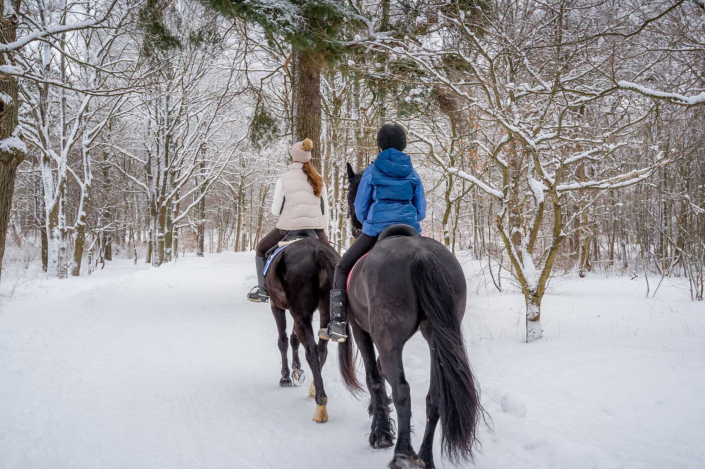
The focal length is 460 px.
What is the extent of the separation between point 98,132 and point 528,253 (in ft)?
57.4

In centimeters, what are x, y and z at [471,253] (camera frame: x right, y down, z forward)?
(503, 82, 1991)

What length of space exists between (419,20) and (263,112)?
3912 mm

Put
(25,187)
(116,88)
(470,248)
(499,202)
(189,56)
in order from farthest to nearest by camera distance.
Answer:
(25,187) → (470,248) → (189,56) → (499,202) → (116,88)

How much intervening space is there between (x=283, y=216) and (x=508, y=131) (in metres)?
4.08

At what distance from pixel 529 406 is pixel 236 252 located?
30.9 metres

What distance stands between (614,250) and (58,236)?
31859 millimetres

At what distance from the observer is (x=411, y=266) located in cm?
345

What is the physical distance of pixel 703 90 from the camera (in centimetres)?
562

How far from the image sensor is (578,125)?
7053mm

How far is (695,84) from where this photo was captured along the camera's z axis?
7.29 meters

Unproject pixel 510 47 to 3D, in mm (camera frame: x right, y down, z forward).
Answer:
(2210, -2631, 6568)

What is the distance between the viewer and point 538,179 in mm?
7552

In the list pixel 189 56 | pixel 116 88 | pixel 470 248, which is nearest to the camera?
pixel 116 88

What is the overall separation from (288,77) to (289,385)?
9.28m

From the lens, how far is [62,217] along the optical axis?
680 inches

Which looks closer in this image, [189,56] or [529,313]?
[529,313]

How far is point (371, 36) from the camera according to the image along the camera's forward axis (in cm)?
867

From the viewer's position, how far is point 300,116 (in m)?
9.56

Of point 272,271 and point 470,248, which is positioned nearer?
point 272,271

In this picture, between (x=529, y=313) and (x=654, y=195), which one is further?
(x=654, y=195)

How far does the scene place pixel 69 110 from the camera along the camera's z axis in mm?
20164

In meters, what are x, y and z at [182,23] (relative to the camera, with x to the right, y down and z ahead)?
(-3.83, -4.76, 10.14)
